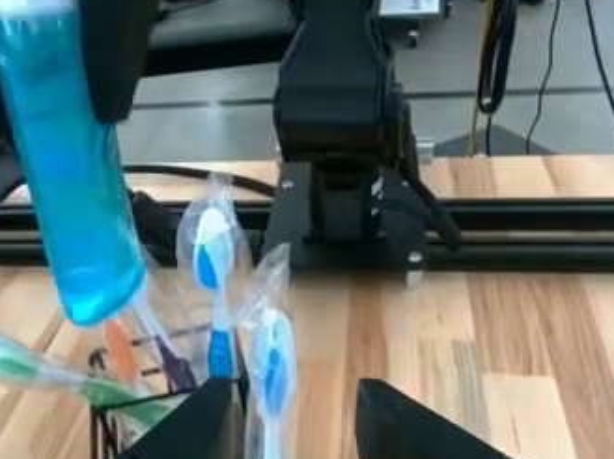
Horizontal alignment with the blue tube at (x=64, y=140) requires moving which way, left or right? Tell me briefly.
Left, I think.

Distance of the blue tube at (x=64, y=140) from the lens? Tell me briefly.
That's 12.8 cm.

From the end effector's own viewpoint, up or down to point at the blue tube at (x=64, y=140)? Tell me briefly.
Nudge it up.

